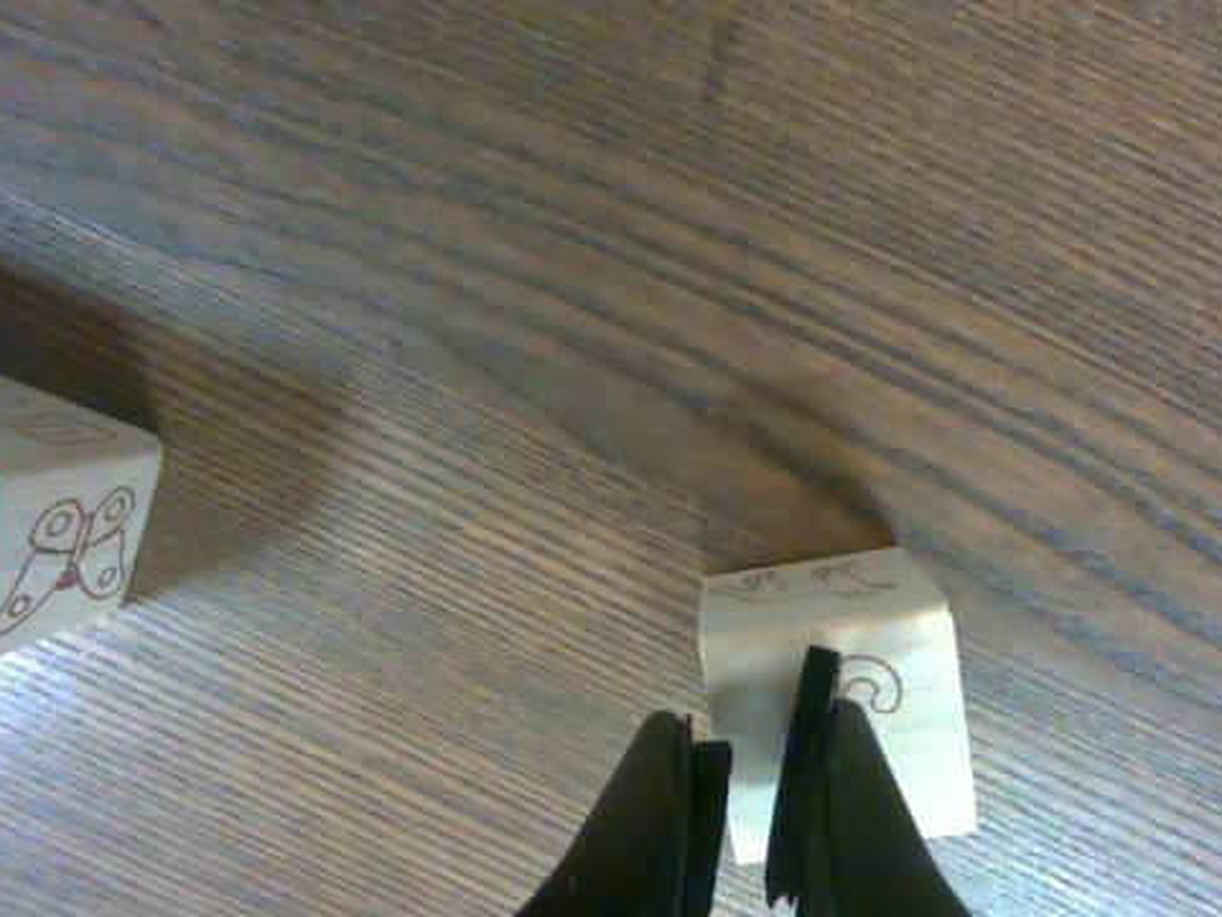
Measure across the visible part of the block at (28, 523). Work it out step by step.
Real span ≈ 3.7 cm
Endpoints: (28, 388), (28, 640)
Span in pixels = 640 - 388 = 252 px
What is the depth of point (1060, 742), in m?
0.129
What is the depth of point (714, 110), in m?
0.119
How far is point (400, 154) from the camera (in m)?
0.121
